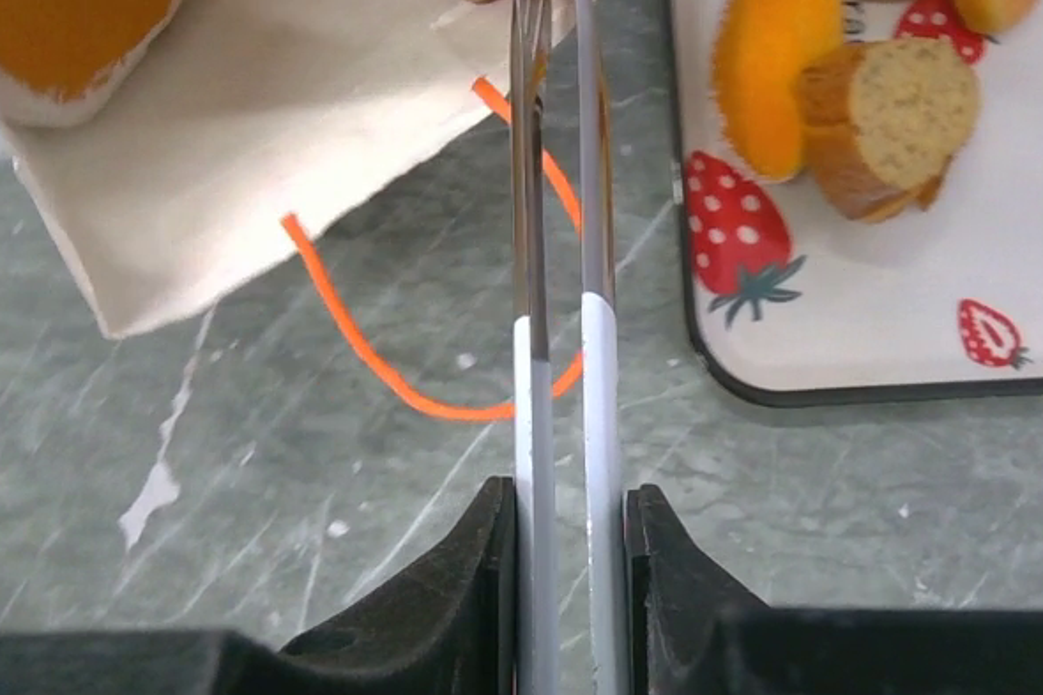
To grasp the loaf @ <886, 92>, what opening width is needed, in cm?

Around 7.1 centimetres across.

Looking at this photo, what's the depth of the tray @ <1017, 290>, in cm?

Estimated at 38.8 centimetres.

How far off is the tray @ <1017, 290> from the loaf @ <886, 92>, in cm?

About 13.1 centimetres apart.

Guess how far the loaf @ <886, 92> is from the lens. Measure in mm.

The depth is 329 millimetres.

